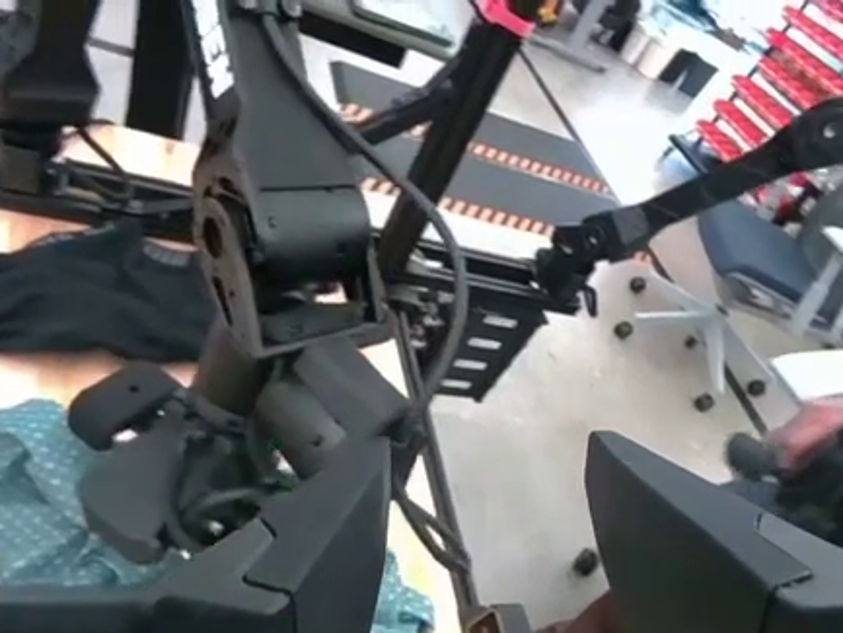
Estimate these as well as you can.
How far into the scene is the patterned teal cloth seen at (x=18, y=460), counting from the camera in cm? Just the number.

41.5

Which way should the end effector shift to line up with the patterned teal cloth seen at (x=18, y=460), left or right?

left

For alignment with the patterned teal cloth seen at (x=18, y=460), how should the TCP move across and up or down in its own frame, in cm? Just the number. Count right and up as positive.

[-28.9, -15.1]

